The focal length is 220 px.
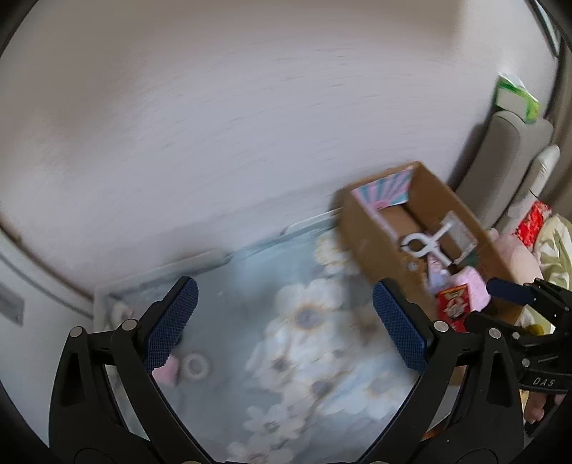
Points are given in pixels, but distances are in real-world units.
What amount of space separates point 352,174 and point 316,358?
256mm

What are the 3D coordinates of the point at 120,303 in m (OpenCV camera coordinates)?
(-0.293, 0.128, 0.294)

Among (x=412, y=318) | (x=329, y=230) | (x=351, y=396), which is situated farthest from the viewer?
(x=329, y=230)

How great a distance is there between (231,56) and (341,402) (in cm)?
39.4

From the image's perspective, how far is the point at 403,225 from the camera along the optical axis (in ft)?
1.091

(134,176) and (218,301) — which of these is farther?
(218,301)

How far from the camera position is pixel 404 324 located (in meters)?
0.074

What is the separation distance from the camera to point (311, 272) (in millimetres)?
319

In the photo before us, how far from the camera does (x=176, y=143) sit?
20.6 centimetres

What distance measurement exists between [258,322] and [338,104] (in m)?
0.290

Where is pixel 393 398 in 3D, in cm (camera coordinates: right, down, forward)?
(13.9, 21.6, 19.5)

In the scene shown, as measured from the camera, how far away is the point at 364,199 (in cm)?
31.8

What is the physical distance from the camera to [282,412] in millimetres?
201

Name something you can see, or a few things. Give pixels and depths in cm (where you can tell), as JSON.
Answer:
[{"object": "mat", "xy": [304, 338], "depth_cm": 26.2}, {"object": "green tissue pack", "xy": [515, 97]}, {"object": "box", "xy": [371, 235], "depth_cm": 27.3}]

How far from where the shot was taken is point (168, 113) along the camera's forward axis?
177 mm

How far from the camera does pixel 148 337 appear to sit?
6.1 centimetres

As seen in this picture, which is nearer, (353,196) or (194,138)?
(194,138)

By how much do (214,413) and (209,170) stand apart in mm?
312
